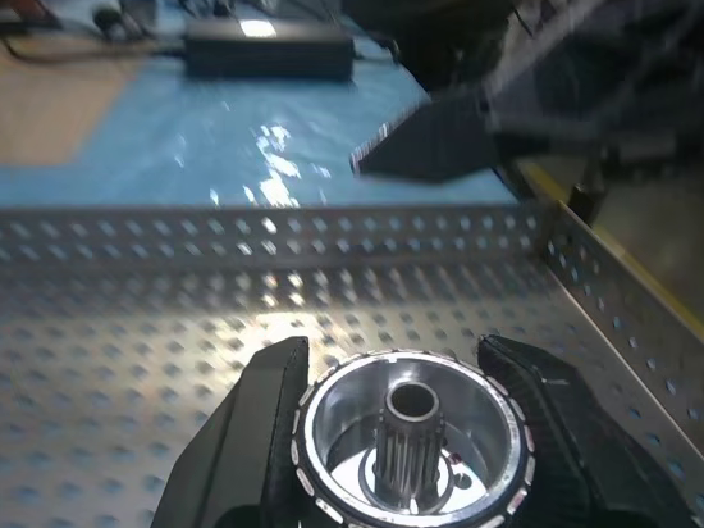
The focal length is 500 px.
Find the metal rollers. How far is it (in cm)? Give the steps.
Location: (408, 478)
Edge pixels: (300, 481), (530, 481)
Apparent span = 530 - 300 = 230 px
Physical span ≈ 3.3 cm
Depth = focal length × physical span / apparent span = 500 × 3.3 / 230 = 7.2 cm
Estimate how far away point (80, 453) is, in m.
0.180
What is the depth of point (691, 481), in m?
0.193
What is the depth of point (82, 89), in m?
0.512
